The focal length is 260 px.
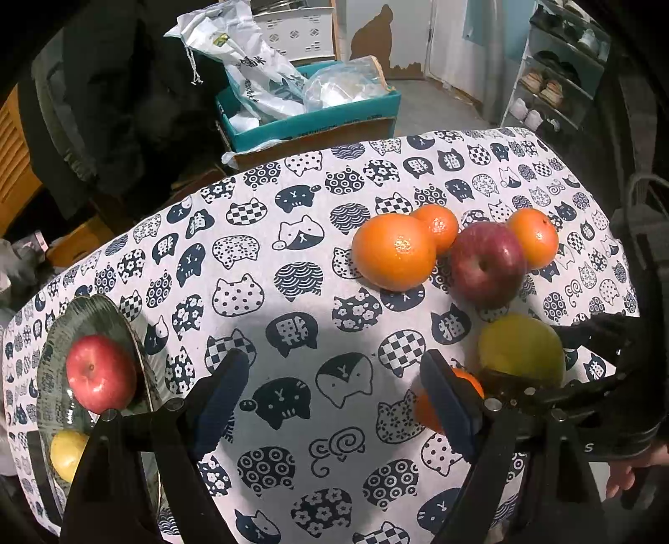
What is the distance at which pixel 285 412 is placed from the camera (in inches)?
6.08

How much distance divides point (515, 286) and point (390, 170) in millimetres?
180

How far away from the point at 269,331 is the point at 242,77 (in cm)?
46.3

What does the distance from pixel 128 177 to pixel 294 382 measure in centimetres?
52.2

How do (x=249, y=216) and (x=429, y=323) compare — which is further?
(x=249, y=216)

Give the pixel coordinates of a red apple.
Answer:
(100, 373)

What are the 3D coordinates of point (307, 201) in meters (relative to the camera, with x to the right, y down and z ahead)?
(-0.025, -0.081, 0.247)

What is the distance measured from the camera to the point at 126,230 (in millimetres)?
616

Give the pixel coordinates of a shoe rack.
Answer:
(552, 88)

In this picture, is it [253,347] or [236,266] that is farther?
[236,266]

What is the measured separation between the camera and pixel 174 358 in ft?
0.576

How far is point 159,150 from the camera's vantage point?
0.435 m

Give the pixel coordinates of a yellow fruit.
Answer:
(67,454)

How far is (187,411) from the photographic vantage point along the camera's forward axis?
0.062 meters

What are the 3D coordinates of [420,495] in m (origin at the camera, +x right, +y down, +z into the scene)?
(0.062, 0.150, 0.126)

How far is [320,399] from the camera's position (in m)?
0.164

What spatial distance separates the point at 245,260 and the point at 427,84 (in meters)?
1.851

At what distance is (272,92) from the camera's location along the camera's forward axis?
1.289 ft

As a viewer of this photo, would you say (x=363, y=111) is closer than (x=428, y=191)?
No

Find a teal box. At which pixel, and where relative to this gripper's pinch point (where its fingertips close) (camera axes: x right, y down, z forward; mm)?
(311, 117), offset (-37, -320, 248)

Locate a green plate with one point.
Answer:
(94, 312)

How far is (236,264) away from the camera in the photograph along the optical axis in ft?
0.671
